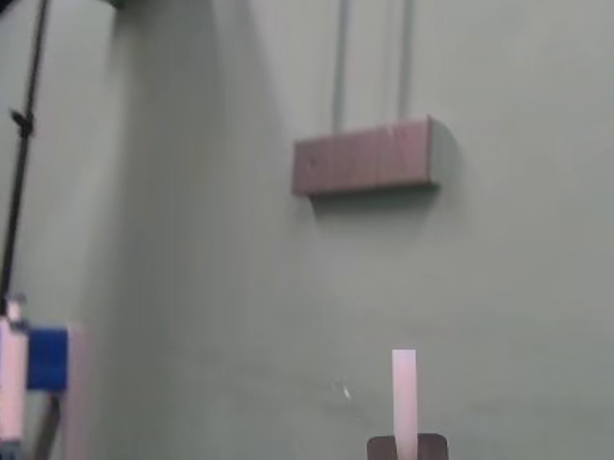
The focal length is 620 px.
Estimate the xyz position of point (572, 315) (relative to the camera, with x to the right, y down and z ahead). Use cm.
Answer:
(29.9, 9.7, 67.2)

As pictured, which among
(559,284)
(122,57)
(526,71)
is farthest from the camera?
(122,57)

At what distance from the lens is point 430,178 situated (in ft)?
2.669

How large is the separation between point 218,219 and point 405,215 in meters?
0.453

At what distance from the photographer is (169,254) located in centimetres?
131.8

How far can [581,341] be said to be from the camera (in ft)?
2.166

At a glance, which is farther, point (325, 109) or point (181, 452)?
point (181, 452)

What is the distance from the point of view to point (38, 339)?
70.3 cm

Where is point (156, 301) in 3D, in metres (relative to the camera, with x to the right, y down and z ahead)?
(-0.310, 0.150, 1.329)

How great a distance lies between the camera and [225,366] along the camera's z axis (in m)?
1.126

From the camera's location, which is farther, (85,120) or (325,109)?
(85,120)

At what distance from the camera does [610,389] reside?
630mm

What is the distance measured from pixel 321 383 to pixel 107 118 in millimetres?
992

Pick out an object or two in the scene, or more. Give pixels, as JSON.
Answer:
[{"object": "rod", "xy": [403, 413]}]

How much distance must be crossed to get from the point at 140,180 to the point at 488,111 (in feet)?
2.957

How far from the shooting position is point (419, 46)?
2.923 ft

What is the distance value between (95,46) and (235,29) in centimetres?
65.1

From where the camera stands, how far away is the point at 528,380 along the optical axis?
0.700 metres
